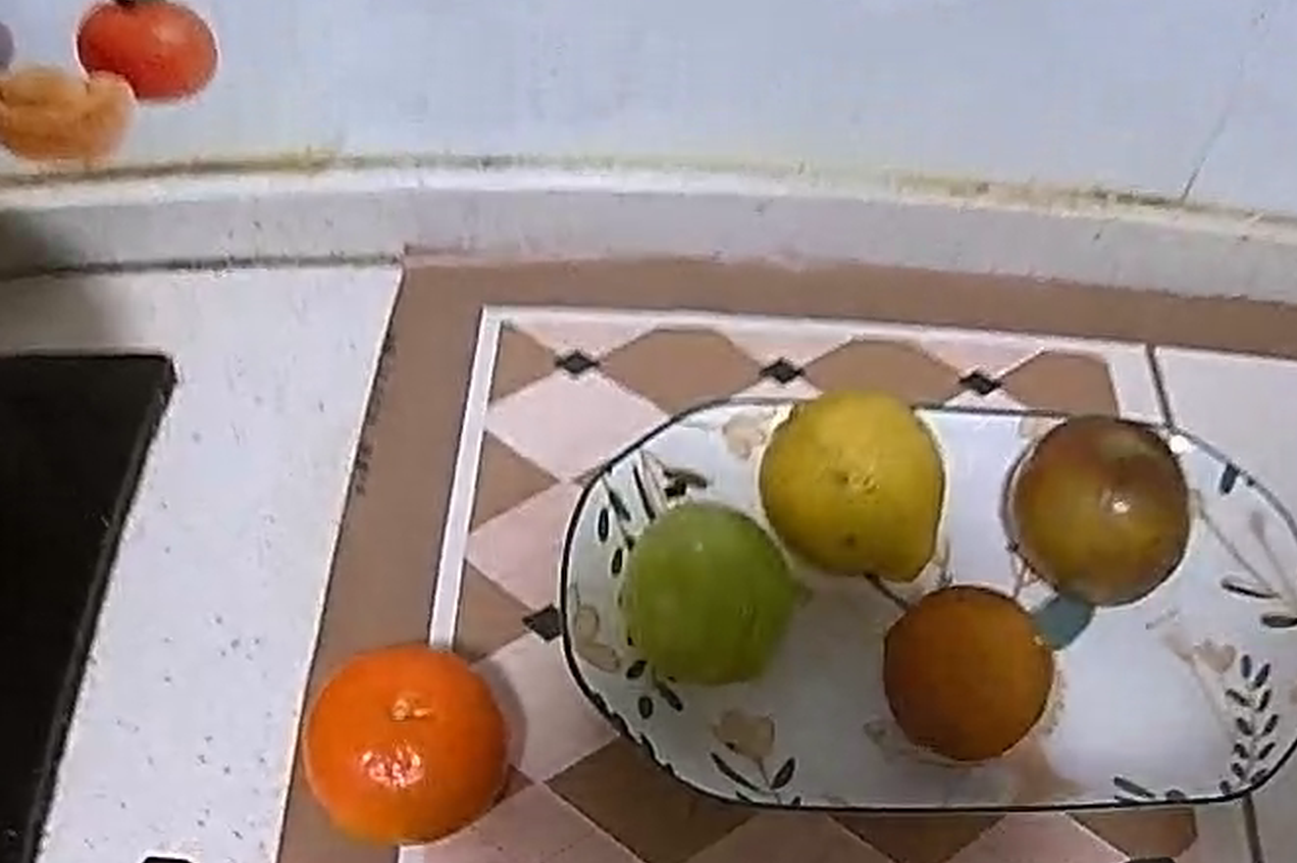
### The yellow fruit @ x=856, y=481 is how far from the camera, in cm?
about 37.5cm

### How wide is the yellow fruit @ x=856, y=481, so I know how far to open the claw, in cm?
about 6.0cm

